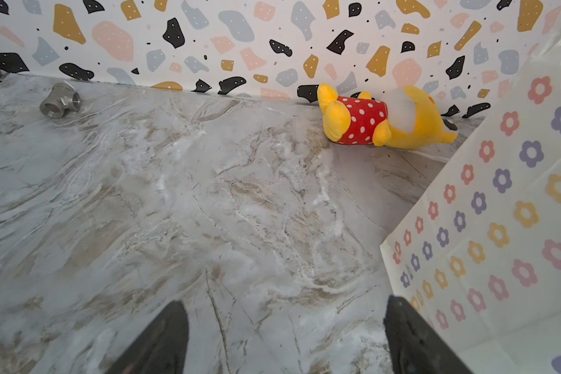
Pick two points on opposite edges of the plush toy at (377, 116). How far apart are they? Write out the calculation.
True span ≈ 17.3 cm
Edge pixels: (323, 114), (441, 119)
Span in pixels = √((441 − 323)² + (119 − 114)²) = 118 px
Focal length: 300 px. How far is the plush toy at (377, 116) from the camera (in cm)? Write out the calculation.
Distance = focal length × true span / span in pixels = 300 × 17.3 / 118 = 44.0 cm
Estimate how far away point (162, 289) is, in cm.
27.3
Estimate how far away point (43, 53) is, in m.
0.463
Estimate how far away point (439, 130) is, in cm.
42.9
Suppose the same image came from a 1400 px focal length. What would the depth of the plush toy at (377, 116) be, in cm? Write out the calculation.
Distance = focal length × true span / span in pixels = 1400 × 17.3 / 118 = 205.3 cm
